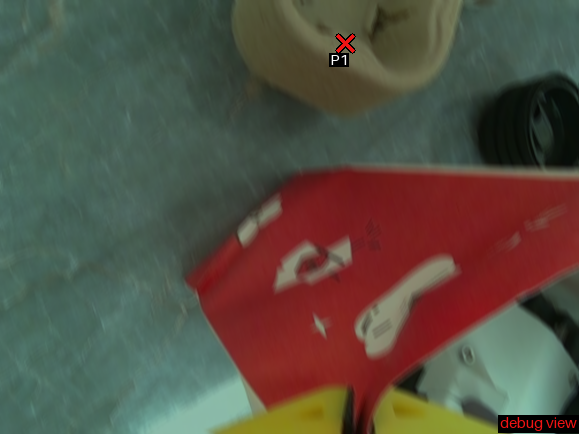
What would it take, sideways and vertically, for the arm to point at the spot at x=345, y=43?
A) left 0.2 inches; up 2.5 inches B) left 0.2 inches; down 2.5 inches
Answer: A)
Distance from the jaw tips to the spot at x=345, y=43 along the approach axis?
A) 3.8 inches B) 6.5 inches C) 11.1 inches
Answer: B)
